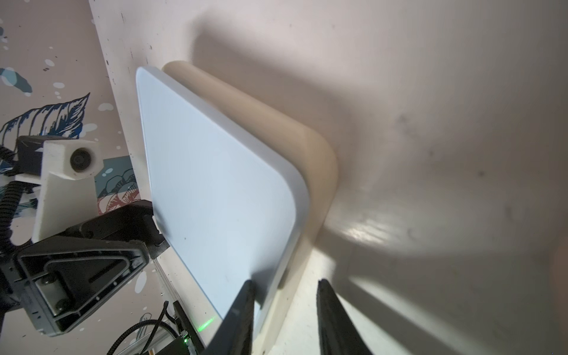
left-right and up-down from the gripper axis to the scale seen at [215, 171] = Left: 31 millimetres and up: 50 millimetres.
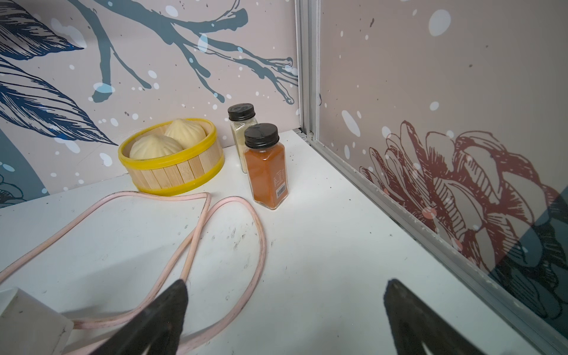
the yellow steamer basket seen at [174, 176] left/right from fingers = Left: 179 millimetres.
